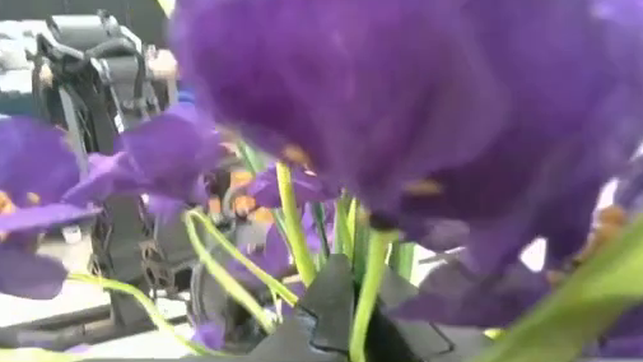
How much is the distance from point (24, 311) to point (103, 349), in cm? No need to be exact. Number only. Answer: 16
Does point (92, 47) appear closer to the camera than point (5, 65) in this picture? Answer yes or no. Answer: Yes.
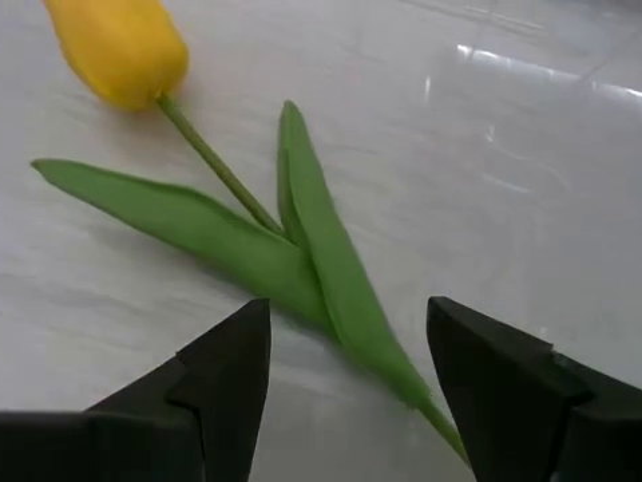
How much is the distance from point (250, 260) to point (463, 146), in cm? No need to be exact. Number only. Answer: 10
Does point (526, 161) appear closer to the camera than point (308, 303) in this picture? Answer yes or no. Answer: No.
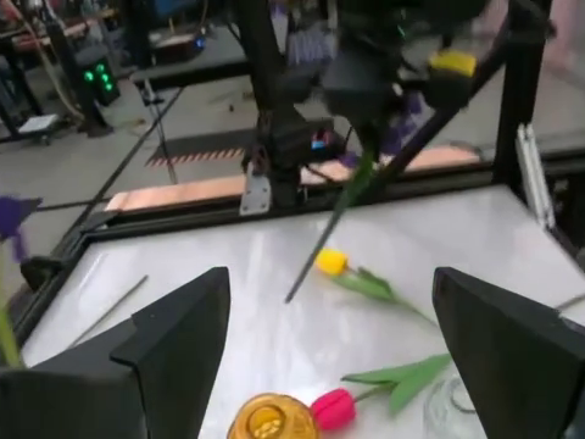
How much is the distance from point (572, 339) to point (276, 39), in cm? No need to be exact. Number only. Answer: 55
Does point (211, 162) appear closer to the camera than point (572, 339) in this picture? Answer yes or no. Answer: No.
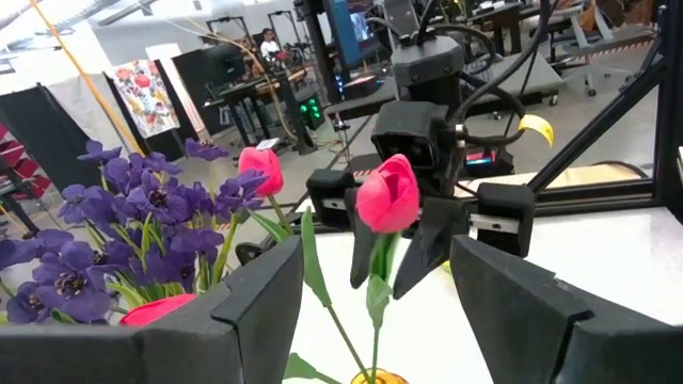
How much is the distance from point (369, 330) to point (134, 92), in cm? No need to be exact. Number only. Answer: 618
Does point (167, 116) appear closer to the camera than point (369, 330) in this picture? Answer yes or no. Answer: No.
